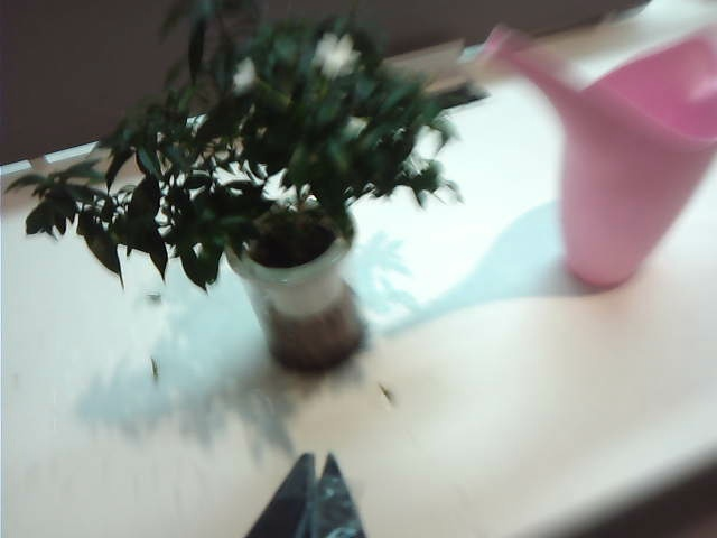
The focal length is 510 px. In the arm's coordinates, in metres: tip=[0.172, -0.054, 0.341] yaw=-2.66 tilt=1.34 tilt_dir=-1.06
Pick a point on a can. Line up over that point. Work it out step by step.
Can: at (627, 167)
Spot straight below the gripper: below the picture
Gap right in the picture ≈ 0.188 m
Gap up in the picture ≈ 0.299 m
Picture right, in the arm's axes = (cos(yaw), sin(yaw)) = (cos(-2.66), sin(-2.66)) = (-0.886, -0.463)
Picture up, in the arm's axes = (-sin(yaw), cos(yaw)) = (0.463, -0.886)
Move = gap right × picture right + gap up × picture up = 0.188 × (-0.886, -0.463) + 0.299 × (0.463, -0.886) = (-0.028, -0.352) m
Target = tip + move = (0.172, -0.054) + (-0.028, -0.352) = (0.144, -0.406) m
Length of the move = √((-0.028)² + (-0.352)²) = 0.353 m
Lined up before the move (within 0.02 m)? 0.353 ≥ 0.02, so no
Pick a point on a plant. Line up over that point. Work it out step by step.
Plant: at (286, 223)
Spot straight below the gripper: below the picture
Gap right in the picture ≈ -0.085 m
Gap up in the picture ≈ 0.302 m
Picture right, in the arm's axes = (cos(yaw), sin(yaw)) = (cos(-2.66), sin(-2.66)) = (-0.886, -0.463)
Picture up, in the arm's axes = (-sin(yaw), cos(yaw)) = (0.463, -0.886)
Move = gap right × picture right + gap up × picture up = -0.085 × (-0.886, -0.463) + 0.302 × (0.463, -0.886) = (0.215, -0.228) m
Target = tip + move = (0.172, -0.054) + (0.215, -0.228) = (0.387, -0.282) m
Length of the move = √(0.215² + (-0.228)²) = 0.313 m
Lined up before the move (within 0.02 m)? 0.313 ≥ 0.02, so no
